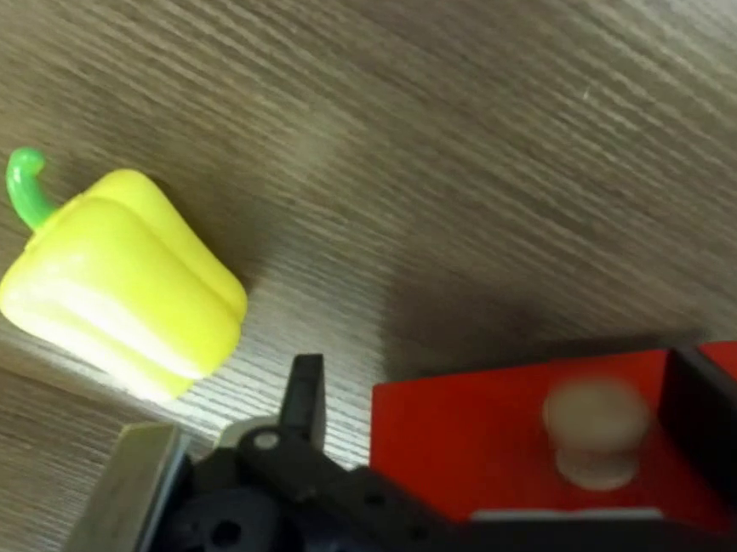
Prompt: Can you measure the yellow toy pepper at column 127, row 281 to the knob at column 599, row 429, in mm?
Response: My estimate is 124 millimetres.

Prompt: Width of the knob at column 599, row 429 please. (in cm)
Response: It's about 2.4 centimetres across.

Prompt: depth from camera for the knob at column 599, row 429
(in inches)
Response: 6.1 inches from the camera.

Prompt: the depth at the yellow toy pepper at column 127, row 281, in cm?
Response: Roughly 15.8 centimetres.

